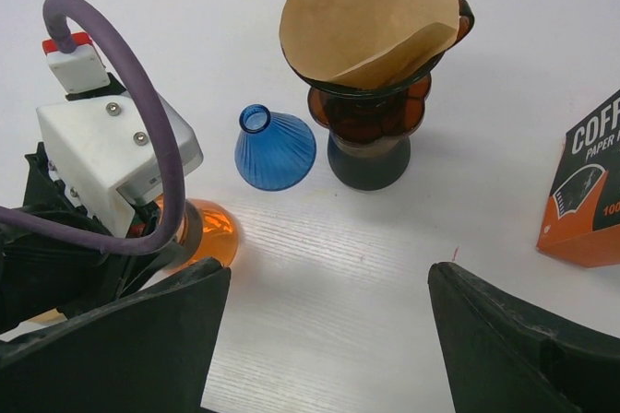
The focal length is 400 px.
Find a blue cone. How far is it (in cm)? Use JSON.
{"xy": [275, 143], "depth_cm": 40.9}
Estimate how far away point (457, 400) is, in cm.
11.8
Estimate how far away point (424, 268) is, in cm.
40.7
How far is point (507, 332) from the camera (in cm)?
8.4
